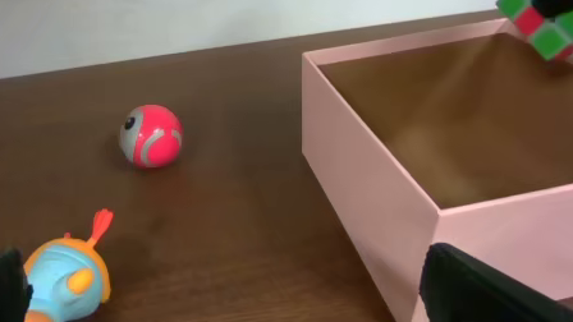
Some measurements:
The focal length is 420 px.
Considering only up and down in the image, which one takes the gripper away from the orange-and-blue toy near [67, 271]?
up
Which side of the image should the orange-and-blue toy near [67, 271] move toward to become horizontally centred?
right
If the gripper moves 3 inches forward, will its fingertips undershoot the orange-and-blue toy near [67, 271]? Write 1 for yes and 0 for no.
1
